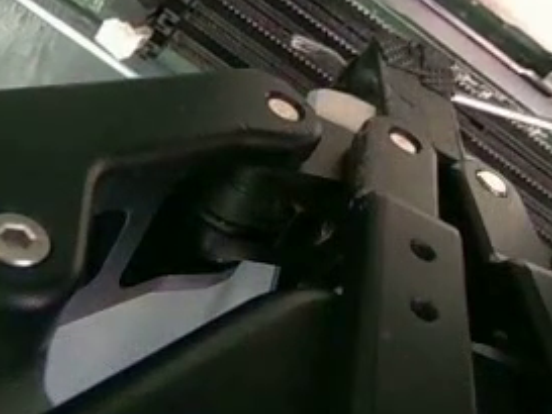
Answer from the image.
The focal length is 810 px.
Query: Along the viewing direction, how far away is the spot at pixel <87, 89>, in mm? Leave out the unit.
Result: 93
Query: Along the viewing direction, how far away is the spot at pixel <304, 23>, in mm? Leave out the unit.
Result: 179
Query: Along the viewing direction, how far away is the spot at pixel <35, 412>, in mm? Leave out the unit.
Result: 72
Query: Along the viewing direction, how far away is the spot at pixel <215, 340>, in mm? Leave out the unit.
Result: 78
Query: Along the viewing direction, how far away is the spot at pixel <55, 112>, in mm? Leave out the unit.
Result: 88
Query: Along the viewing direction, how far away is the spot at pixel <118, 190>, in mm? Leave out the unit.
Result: 89
